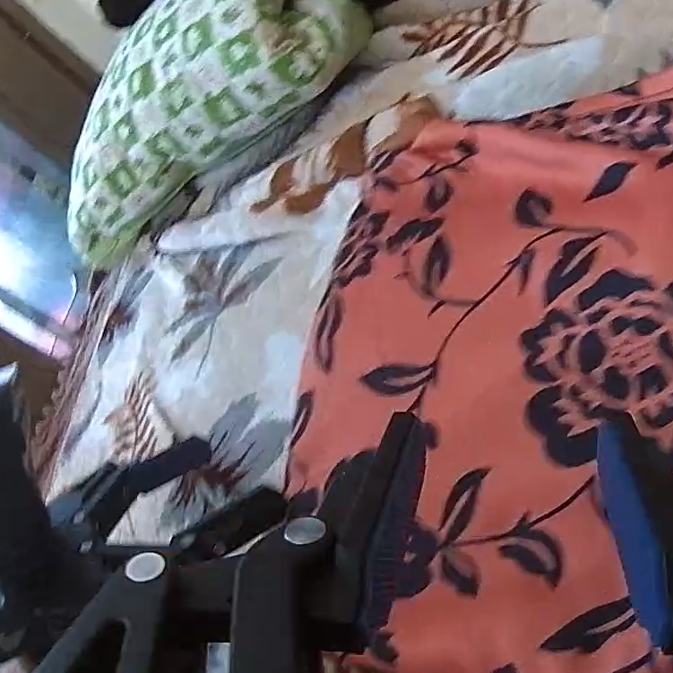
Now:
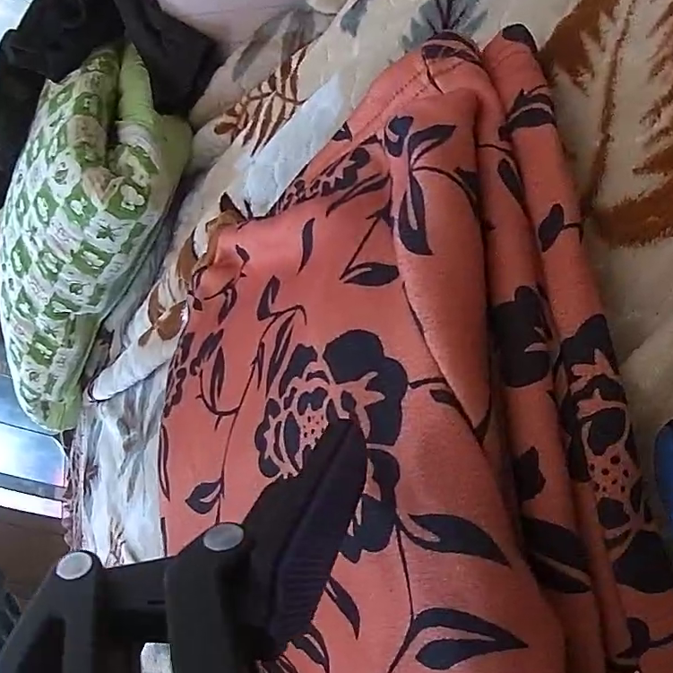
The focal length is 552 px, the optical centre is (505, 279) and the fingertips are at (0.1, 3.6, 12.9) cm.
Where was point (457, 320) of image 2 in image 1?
out of view
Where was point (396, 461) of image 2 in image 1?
out of view
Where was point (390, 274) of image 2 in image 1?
out of view
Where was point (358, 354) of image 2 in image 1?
out of view
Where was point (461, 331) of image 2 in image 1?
out of view
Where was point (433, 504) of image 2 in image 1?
out of view
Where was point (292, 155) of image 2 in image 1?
[525, 90]
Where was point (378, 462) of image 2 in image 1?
out of view
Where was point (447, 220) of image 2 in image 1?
out of view
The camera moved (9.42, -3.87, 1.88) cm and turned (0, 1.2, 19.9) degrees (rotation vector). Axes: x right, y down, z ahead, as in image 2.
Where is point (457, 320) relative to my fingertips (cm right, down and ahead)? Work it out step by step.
In image 1: out of view, so can't triangulate
Estimated depth ≈ 13.4 cm
Right of the camera = (x - centre x) · depth / focal length = (457 - 505) · 13.4 / 552 = -1.2 cm
Down from the camera = (y - centre y) · depth / focal length = (320 - 279) · 13.4 / 552 = 1.0 cm
From the fingertips = (right, down, depth) - fingertips = (-1.2, 1.0, 13.4) - (0.1, 3.6, 12.9) = (-1.3, -2.6, 0.5) cm
Between the fingers? no
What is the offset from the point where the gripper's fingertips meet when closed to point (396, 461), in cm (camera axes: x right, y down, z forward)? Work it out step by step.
In image 1: out of view, so can't triangulate
Estimated depth ≈ 13.0 cm
Right of the camera ≈ -2.7 cm
Down from the camera ≈ 4.5 cm
From the fingertips = (right, down, depth) - fingertips = (-2.7, 4.5, 13.0) - (0.1, 3.6, 12.9) = (-2.8, 0.9, 0.1) cm
Between the fingers? maybe
